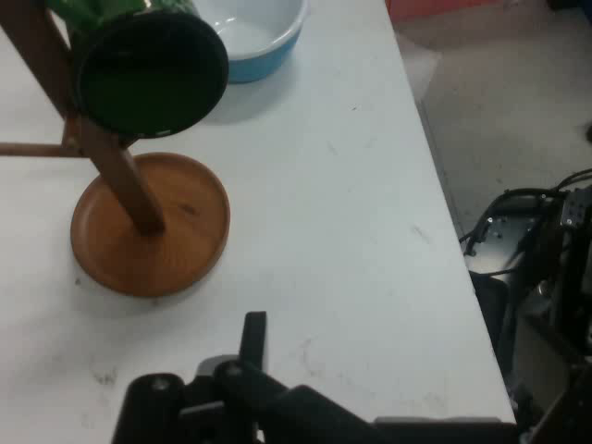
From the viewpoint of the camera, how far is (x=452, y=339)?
0.475 metres

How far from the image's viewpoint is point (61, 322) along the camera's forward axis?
1.665 ft

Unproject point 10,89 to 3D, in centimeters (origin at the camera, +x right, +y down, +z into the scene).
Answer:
(-32.0, -14.8, 63.2)

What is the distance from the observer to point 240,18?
64.4cm

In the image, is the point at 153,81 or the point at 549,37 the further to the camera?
the point at 549,37

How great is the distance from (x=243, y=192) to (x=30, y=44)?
27.4 centimetres

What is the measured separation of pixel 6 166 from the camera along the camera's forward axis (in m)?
0.587

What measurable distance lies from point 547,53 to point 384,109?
37.44 inches

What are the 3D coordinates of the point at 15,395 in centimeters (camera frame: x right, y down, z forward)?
(-24.0, 14.9, 48.1)

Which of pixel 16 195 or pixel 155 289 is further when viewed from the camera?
pixel 16 195

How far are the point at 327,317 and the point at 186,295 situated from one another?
130 millimetres

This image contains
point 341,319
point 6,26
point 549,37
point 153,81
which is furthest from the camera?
point 549,37

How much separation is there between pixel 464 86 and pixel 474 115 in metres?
0.083

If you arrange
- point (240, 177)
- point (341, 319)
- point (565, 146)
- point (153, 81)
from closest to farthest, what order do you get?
1. point (153, 81)
2. point (341, 319)
3. point (240, 177)
4. point (565, 146)

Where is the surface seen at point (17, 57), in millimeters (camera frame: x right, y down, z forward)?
(-324, -190, 654)

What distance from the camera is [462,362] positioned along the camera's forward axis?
0.466 metres

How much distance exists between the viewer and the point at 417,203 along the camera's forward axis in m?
0.535

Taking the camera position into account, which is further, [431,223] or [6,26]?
[431,223]

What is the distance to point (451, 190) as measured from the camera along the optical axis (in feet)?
3.938

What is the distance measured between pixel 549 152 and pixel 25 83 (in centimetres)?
103.8

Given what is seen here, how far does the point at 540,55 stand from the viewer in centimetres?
134.0

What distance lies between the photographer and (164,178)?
55.6cm

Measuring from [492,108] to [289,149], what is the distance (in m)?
0.863
